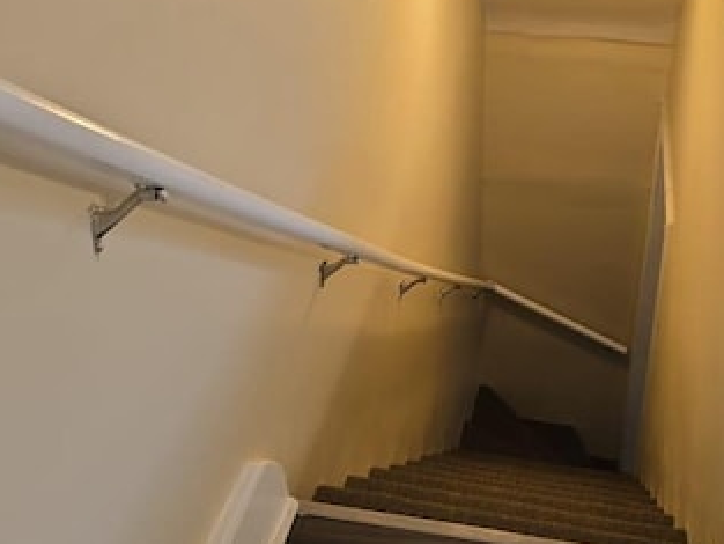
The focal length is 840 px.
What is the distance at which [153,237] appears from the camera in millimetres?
1130

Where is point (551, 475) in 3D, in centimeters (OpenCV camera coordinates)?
(79, 85, 346)

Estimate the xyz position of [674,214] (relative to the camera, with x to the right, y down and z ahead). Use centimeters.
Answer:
(114, -21, 294)

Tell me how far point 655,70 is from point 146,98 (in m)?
3.65

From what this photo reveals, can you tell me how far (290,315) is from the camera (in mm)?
1685

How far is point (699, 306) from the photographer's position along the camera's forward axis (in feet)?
7.10

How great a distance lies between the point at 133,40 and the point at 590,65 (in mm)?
3650

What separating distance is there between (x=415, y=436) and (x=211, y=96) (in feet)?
7.75

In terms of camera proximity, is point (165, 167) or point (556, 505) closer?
point (165, 167)

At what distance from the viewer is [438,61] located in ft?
10.2

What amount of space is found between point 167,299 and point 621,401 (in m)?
4.62

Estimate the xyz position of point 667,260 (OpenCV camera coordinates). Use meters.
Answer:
(1.16, -0.04, 3.08)

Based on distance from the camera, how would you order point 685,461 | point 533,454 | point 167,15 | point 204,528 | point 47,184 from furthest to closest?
point 533,454 → point 685,461 → point 204,528 → point 167,15 → point 47,184

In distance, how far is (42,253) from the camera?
2.99ft

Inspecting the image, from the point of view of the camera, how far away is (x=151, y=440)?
1.19 metres

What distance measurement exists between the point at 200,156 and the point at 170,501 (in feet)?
1.62

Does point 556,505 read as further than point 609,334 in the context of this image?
No

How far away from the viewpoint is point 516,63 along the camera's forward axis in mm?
4389

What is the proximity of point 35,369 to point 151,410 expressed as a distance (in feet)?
0.90

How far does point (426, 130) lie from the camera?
3.01 m

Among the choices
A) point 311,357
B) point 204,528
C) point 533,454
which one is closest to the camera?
point 204,528

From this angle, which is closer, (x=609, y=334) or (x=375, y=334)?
(x=375, y=334)

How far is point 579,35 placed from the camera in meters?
4.19
